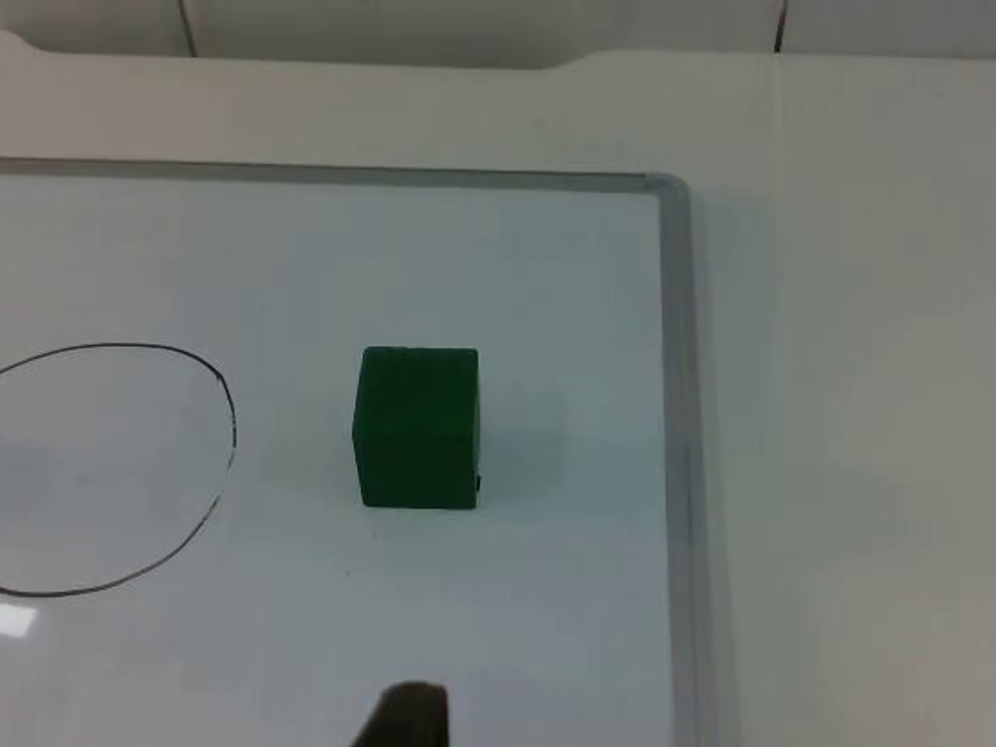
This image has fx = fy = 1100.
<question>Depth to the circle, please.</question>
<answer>490 mm.</answer>
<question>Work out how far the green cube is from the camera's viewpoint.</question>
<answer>433 mm.</answer>
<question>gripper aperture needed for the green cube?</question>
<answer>49 mm.</answer>
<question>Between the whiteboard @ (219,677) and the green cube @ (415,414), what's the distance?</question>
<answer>126 mm.</answer>
